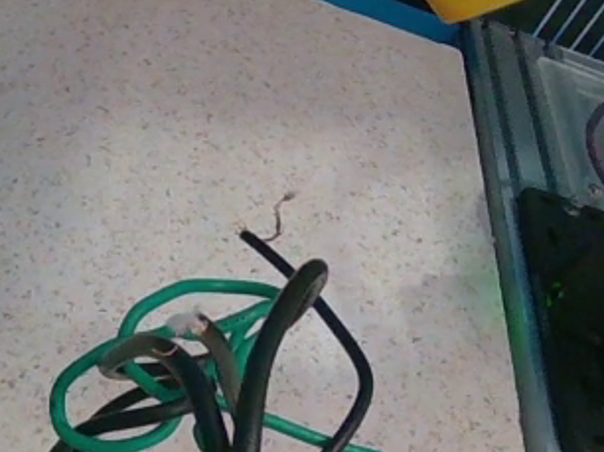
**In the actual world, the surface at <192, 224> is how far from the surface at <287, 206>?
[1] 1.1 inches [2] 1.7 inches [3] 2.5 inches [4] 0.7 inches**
3

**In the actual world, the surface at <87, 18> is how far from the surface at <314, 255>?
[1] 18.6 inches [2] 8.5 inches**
2

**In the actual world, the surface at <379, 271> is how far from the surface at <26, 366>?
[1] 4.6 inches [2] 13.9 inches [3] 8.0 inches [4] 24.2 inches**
3

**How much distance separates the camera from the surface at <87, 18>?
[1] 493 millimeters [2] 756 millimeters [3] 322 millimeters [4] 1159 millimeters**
1

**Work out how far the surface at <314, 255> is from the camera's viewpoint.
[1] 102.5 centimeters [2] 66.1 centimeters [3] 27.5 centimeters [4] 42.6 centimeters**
4

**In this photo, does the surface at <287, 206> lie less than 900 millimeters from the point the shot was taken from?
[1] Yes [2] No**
1

